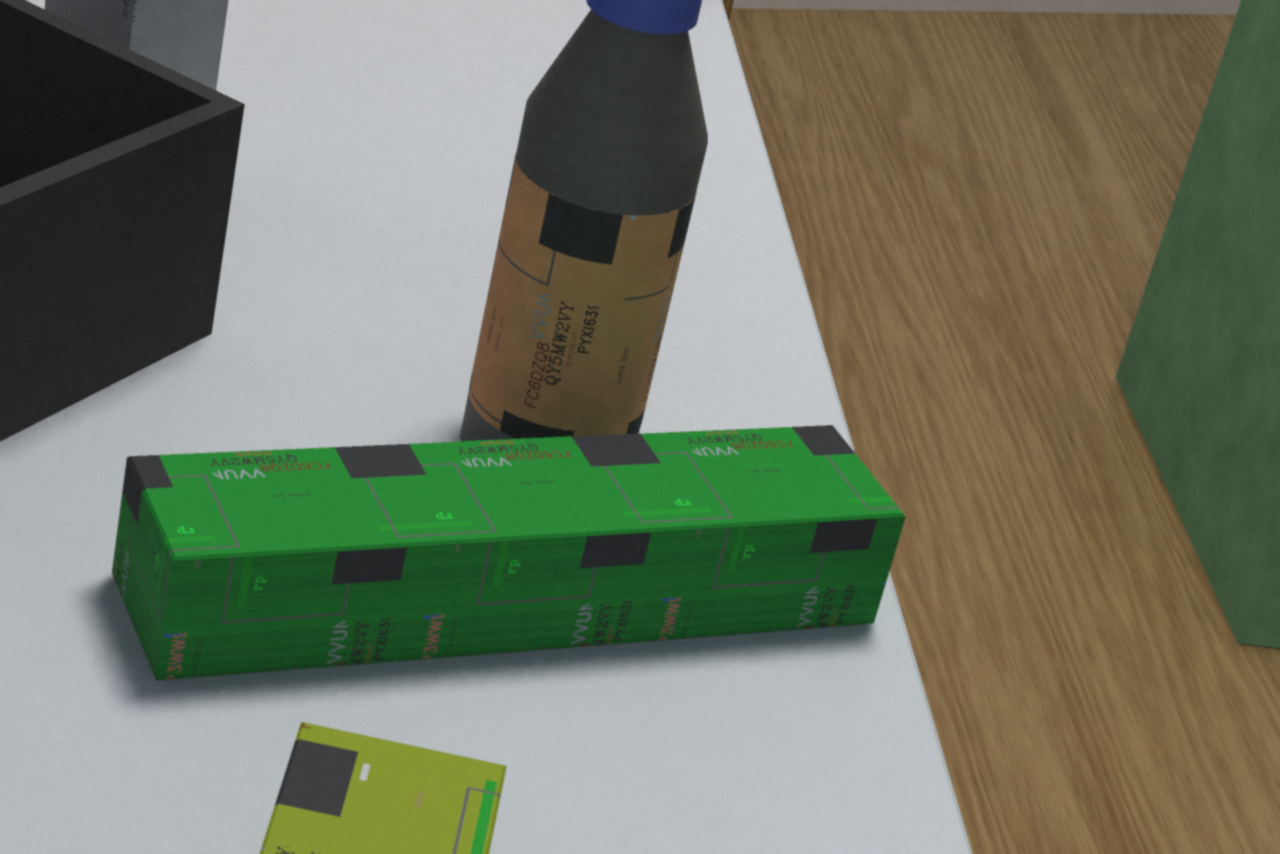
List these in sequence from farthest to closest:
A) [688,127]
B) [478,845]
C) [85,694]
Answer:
1. [688,127]
2. [85,694]
3. [478,845]

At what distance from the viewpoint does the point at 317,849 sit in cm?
58.2

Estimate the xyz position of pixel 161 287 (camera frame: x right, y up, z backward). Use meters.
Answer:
(-0.135, 0.039, -0.797)

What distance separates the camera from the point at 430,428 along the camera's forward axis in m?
0.811

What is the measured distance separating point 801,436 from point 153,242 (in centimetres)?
18.7

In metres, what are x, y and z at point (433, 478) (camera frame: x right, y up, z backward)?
(-0.052, -0.013, -0.719)

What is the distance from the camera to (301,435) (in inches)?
31.23

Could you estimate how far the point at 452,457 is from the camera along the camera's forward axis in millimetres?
730

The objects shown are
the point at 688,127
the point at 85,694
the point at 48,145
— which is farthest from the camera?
the point at 48,145

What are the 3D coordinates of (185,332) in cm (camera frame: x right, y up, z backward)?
(-13.1, 2.7, -81.8)

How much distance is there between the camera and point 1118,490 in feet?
9.102

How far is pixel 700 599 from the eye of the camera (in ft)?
2.426

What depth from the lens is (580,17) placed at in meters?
1.091

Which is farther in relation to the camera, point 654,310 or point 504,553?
point 654,310

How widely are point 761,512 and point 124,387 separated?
189 mm

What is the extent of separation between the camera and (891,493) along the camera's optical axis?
8.797ft

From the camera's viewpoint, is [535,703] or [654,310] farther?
[654,310]

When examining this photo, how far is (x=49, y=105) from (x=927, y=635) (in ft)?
5.700

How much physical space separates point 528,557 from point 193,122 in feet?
0.540

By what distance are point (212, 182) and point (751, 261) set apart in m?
0.215

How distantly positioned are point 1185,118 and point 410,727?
3.078 metres

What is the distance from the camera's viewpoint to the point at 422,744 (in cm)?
68.5
